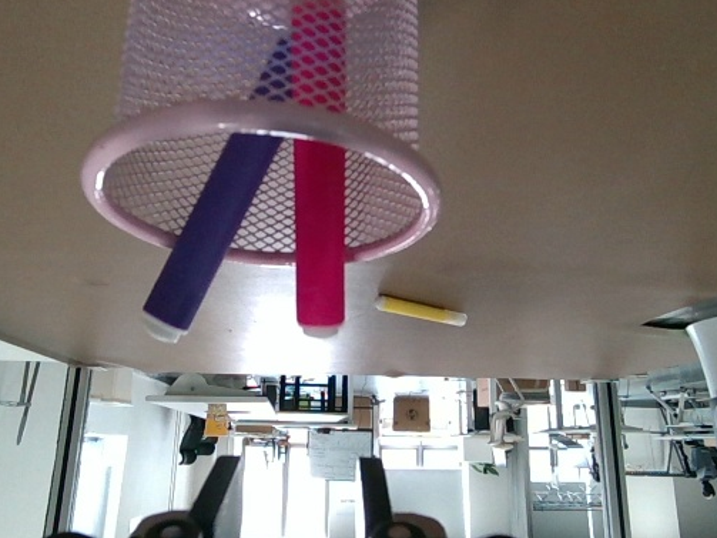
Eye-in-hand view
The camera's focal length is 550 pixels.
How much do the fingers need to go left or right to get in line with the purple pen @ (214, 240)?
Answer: That's 0.020 m to the left.
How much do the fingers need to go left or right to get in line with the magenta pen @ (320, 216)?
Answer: That's 0.006 m to the right.
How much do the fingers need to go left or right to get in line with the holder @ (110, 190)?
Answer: That's 0.047 m to the left.
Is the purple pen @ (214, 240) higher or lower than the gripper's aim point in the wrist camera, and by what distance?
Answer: A correction of 0.075 m up.
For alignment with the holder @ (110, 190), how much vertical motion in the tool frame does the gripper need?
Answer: Roughly 0.087 m up.
